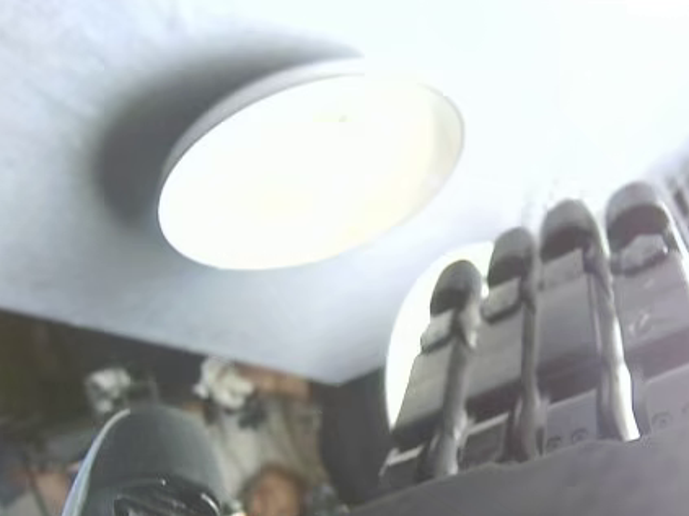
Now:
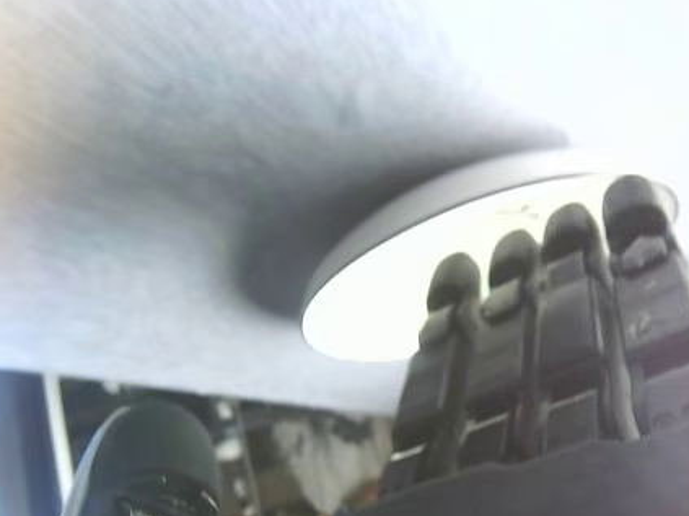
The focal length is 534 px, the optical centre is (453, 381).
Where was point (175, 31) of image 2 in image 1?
out of view
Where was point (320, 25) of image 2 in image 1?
out of view
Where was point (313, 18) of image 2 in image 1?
out of view
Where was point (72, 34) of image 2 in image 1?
out of view
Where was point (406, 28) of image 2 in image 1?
out of view
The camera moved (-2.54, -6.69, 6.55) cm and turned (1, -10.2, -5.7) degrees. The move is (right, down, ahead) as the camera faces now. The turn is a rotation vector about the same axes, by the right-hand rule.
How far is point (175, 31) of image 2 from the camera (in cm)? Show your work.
Same point in image 1: out of view, so can't triangulate
Depth by eye ~ 12.4 cm
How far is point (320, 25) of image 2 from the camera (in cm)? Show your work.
Same point in image 1: out of view, so can't triangulate
Depth by eye ~ 13.4 cm
